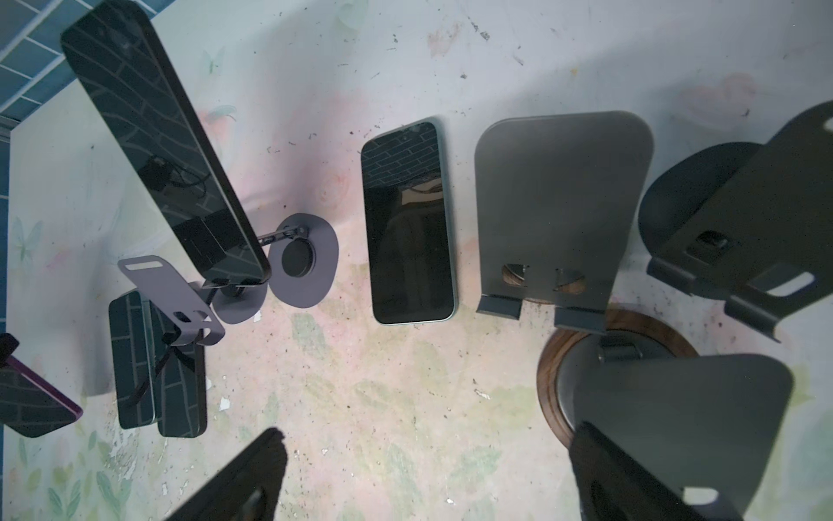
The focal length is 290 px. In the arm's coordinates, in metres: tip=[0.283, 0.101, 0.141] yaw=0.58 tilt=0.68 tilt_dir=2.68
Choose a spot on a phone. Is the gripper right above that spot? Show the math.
Phone: pixel (403, 179)
Where the gripper would land: (488, 365)
Offset right in the picture ≈ -0.062 m
Offset up in the picture ≈ 0.136 m
Picture right, in the arm's axes = (cos(yaw), sin(yaw)) = (cos(0.58), sin(0.58)) = (0.836, 0.548)
Picture up, in the arm's axes = (-sin(yaw), cos(yaw)) = (-0.548, 0.836)
Move = offset right × picture right + offset up × picture up = -0.062 × (0.836, 0.548) + 0.136 × (-0.548, 0.836) = (-0.126, 0.080) m
Target = tip + move = (0.283, 0.101) + (-0.126, 0.080) = (0.157, 0.181) m
Distance to move = √((-0.126)² + 0.080²) = 0.149 m
Lined up (within 0.02 m)? 0.149 ≥ 0.02, so no
